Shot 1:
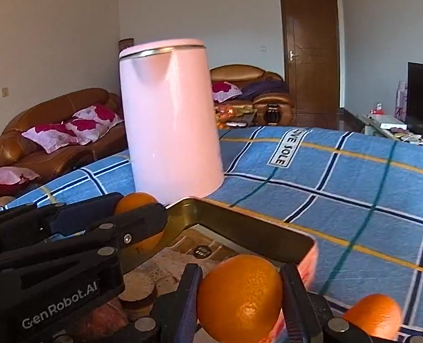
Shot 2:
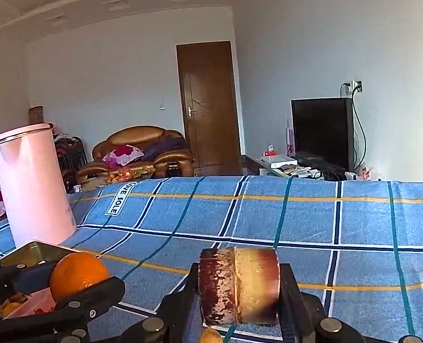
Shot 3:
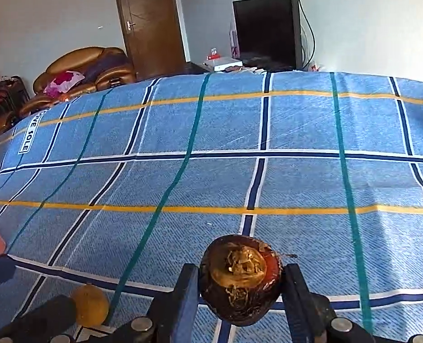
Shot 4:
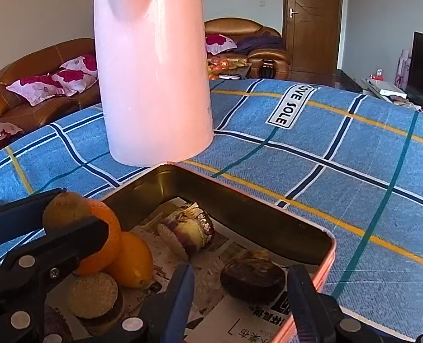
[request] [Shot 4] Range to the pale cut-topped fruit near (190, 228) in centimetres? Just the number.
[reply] 18
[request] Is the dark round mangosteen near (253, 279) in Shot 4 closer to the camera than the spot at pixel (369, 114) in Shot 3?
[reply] yes
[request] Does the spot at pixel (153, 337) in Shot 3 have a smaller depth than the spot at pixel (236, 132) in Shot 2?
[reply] yes
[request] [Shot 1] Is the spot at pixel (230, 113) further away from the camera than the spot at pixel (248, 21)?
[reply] no
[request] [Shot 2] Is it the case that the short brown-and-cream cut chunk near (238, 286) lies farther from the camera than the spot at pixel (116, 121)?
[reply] no
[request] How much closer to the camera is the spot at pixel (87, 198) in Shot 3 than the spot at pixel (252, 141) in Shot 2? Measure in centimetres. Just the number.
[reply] 388
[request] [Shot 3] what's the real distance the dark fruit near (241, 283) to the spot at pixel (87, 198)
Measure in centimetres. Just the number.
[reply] 22
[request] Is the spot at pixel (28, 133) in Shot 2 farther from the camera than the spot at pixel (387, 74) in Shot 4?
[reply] no
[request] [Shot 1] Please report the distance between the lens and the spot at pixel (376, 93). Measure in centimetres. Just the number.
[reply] 269
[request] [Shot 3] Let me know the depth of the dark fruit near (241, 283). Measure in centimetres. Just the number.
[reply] 10
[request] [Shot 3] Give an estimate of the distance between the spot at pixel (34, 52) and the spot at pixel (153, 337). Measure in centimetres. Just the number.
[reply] 451
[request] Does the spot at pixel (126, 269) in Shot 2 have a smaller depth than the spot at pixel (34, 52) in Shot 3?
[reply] yes
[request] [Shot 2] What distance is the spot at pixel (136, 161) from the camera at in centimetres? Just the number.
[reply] 348
